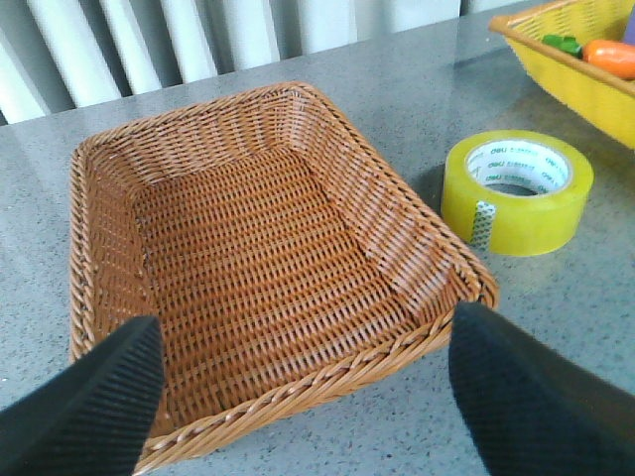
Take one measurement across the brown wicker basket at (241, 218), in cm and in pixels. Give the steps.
Physical size ≈ 24.0 cm
Edges: (72, 327), (407, 185)
Size in pixels = √((407 - 72)² + (327 - 185)²) = 364 px
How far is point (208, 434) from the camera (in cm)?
23.2
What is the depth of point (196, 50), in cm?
67.1
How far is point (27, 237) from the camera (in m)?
0.463
